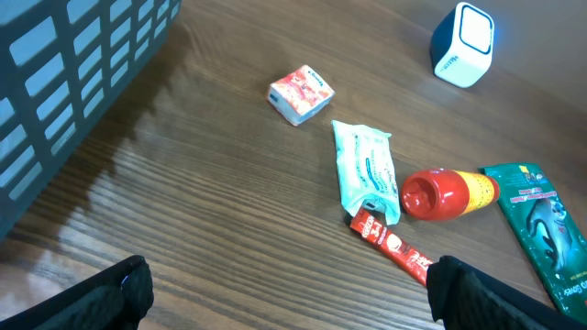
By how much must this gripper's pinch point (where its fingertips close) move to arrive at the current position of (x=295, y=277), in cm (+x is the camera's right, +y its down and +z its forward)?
(0.3, 7.0, 18.0)

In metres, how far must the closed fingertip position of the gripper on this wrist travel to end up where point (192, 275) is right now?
0.18

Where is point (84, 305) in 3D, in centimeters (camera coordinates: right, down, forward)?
(-4.7, 3.1, 6.6)

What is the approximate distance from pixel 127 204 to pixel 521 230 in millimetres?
487

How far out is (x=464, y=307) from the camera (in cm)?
8.0

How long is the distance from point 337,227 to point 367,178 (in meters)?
0.06

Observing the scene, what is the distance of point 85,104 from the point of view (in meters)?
0.23

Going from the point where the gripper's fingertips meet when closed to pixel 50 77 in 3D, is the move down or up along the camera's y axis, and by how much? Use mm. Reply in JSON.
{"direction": "up", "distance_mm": 86}

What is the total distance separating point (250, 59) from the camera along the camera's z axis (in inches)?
15.44

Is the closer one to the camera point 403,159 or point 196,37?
point 196,37

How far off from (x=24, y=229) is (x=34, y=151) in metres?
0.07

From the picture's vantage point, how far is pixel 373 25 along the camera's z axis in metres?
0.56

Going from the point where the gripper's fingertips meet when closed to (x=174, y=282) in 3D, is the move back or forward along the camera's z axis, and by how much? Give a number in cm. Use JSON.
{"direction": "forward", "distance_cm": 14.3}

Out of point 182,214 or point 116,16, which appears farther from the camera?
point 182,214

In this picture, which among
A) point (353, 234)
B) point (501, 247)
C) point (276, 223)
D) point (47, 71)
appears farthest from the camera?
point (501, 247)

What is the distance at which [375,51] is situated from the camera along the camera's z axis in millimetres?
512

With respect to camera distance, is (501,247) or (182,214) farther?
(501,247)

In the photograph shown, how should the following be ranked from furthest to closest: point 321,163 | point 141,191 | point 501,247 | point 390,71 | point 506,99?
point 506,99 → point 390,71 → point 501,247 → point 321,163 → point 141,191

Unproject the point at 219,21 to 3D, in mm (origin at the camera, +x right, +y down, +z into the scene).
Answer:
(-102, -198, 405)

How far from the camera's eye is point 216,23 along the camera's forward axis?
402 mm

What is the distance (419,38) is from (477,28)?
10.3 cm

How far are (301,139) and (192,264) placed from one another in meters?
0.18

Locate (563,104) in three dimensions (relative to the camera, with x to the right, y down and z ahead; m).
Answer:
(0.650, -0.149, 0.710)

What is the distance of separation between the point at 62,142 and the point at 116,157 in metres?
0.05

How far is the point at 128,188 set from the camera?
0.26 meters

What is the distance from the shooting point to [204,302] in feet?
0.78

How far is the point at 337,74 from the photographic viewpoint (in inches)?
17.46
